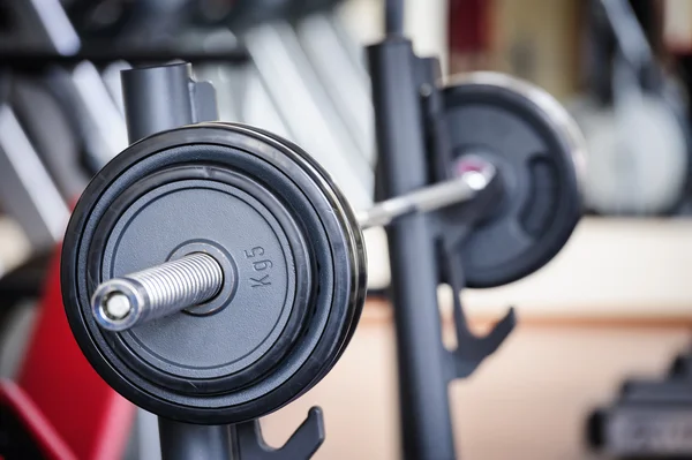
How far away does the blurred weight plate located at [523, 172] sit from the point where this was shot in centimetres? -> ~201 cm
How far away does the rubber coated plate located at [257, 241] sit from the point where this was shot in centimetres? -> ~126 cm
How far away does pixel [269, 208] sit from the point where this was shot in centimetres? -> ~125 cm
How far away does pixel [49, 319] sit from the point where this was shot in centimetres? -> ~229 cm
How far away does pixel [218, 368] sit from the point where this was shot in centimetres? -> ~126 cm
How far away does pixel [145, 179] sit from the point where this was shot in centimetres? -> ~125 cm
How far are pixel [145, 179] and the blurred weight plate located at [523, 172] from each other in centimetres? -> ~86 cm
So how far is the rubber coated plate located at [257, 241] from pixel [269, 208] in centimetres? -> ~3 cm
